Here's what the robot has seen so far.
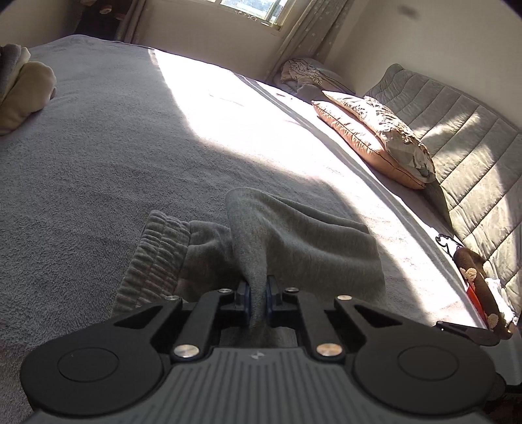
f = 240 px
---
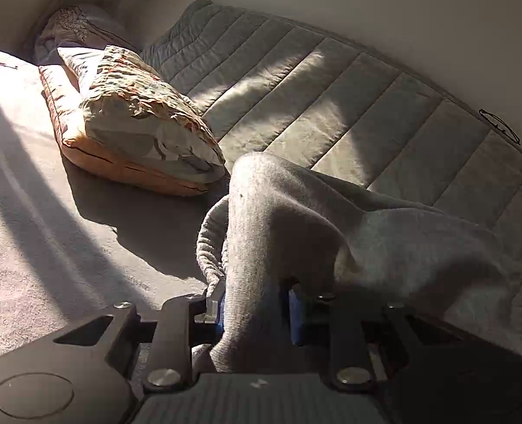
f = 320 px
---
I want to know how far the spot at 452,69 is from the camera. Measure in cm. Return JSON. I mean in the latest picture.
{"estimate_cm": 69.3}
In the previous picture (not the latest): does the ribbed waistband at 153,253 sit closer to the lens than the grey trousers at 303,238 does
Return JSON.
{"estimate": true}
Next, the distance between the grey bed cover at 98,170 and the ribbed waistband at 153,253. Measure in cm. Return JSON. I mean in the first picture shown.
{"estimate_cm": 18.6}
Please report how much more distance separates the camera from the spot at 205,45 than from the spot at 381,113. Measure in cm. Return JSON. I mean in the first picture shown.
{"estimate_cm": 97.0}
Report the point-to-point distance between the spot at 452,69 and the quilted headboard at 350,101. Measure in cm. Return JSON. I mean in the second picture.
{"estimate_cm": 31.1}
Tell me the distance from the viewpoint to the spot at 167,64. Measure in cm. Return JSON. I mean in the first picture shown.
{"estimate_cm": 85.2}
